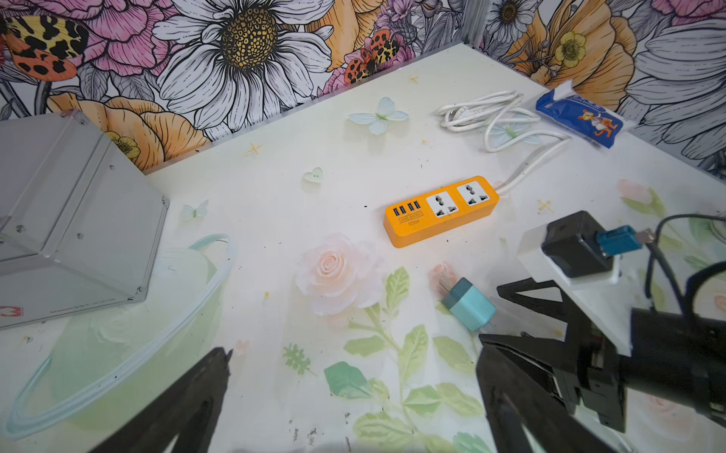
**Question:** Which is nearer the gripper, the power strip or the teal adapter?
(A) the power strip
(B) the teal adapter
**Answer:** B

